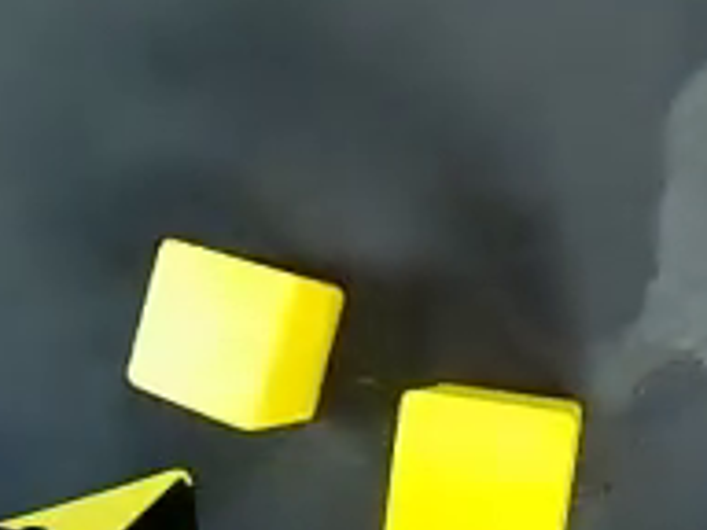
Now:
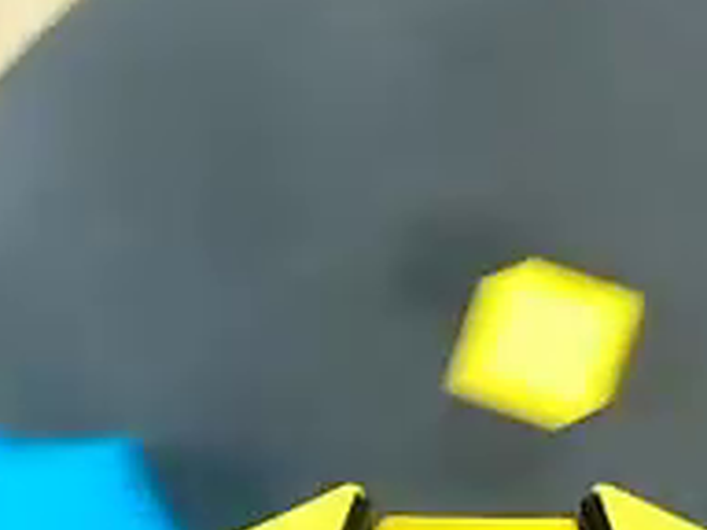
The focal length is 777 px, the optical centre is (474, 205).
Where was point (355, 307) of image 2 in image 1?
[73, 255]
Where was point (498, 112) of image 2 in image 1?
[248, 46]
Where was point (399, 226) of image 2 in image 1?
[126, 168]
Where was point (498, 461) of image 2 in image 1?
[193, 456]
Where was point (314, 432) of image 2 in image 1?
[23, 389]
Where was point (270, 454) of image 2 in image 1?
out of view
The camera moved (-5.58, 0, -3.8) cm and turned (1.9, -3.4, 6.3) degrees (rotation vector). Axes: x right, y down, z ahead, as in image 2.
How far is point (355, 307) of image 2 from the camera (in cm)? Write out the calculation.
In image 1: (73, 255)
Lens distortion: too large to triangulate
Depth ≈ 22.6 cm
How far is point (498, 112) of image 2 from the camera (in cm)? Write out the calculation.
In image 1: (248, 46)
Lens distortion: too large to triangulate
Depth ≈ 22.7 cm
